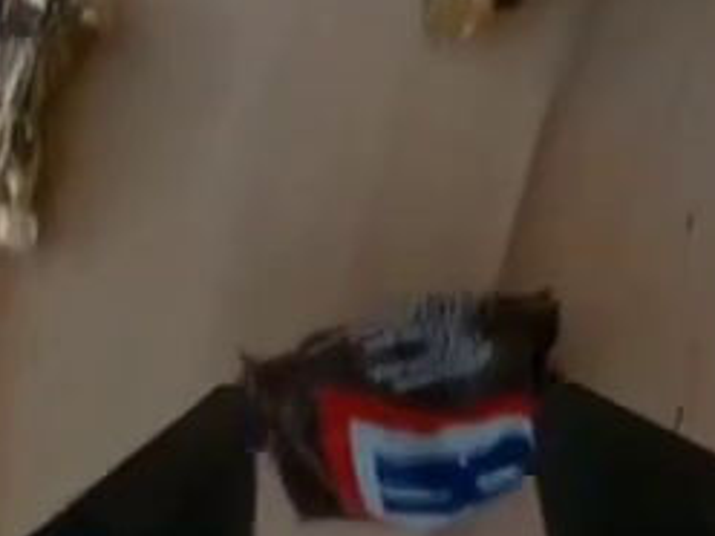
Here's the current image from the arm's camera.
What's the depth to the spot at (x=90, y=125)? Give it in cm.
14.2 cm.
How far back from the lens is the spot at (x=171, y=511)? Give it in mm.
72 mm.
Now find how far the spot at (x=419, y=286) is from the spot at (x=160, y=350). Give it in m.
0.042 m.
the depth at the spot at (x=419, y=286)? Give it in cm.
14.1 cm.
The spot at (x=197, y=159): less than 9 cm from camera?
No.
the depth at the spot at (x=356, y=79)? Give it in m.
0.139 m.
